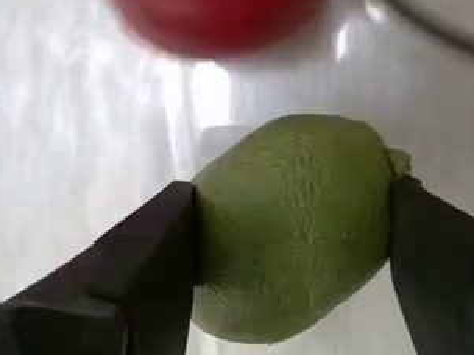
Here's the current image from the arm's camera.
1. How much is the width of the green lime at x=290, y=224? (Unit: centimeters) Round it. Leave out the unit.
4
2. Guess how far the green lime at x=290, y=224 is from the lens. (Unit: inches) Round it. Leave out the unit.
4
